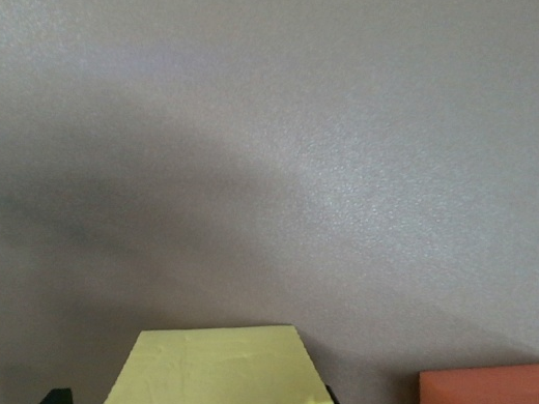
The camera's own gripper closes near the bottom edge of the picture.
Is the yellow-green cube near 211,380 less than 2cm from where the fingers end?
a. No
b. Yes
a.

